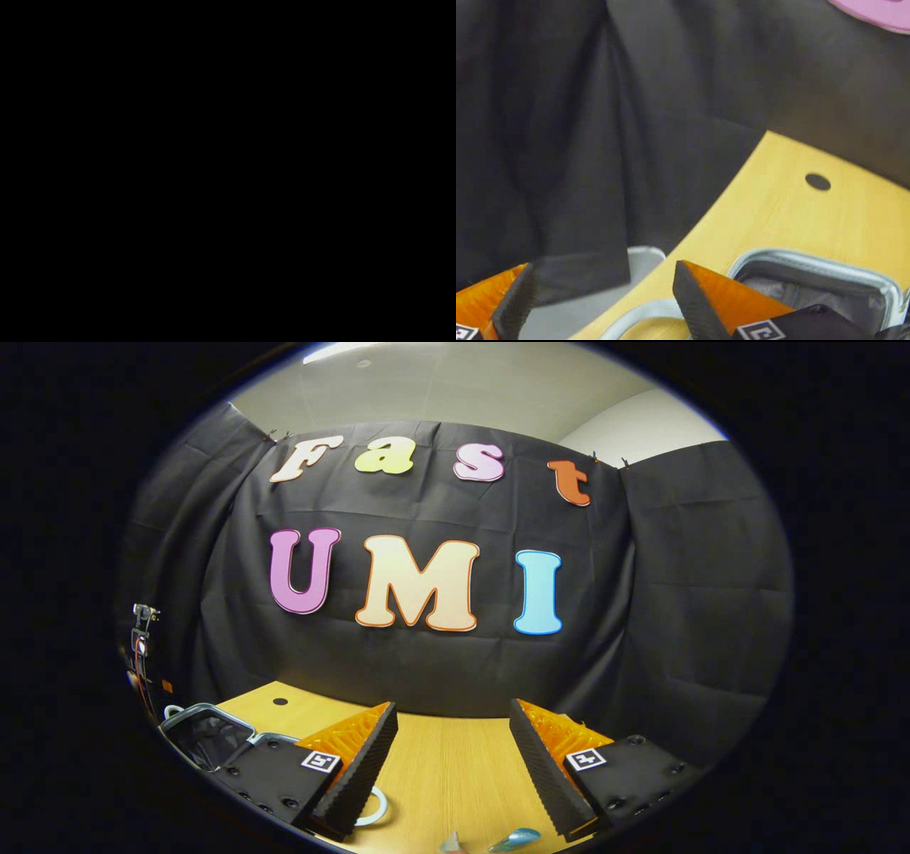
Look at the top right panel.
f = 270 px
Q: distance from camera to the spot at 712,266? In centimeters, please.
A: 24.6 cm
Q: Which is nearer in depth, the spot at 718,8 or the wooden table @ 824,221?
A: The wooden table @ 824,221
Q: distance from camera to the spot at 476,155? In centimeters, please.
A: 38.8 cm
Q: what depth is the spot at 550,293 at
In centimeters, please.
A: 68.0 cm
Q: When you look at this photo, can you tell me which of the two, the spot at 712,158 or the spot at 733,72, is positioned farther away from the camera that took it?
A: The spot at 712,158
